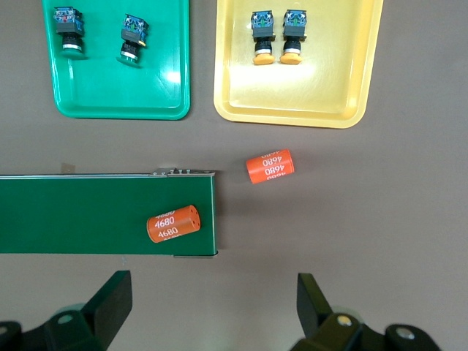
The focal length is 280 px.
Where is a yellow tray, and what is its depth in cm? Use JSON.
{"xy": [322, 91], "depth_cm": 51.3}
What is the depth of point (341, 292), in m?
0.600
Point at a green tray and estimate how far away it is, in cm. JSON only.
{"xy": [96, 87], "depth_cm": 53.1}
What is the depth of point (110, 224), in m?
0.518
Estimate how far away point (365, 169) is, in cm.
53.8
